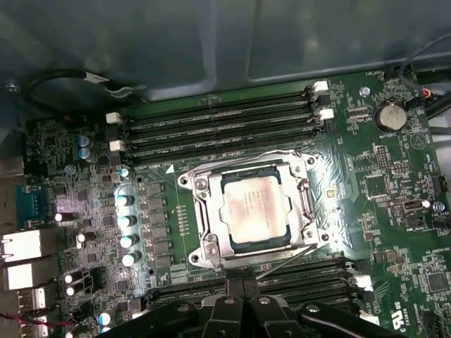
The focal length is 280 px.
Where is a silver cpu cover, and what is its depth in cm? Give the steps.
Position in the image: (252, 200)
Opposite edges: (196, 217), (312, 200)
Apparent span = sqrt((312 - 196)**2 + (217 - 200)**2) = 117 px
Actual span ~ 8.3 cm
Distance = focal length * actual span / apparent span = 280 * 8.3 / 117 = 19.9 cm
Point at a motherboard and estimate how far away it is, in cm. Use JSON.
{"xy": [163, 195], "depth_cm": 20.3}
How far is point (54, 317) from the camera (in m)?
0.185
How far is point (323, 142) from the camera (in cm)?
20.9
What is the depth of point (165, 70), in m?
0.176
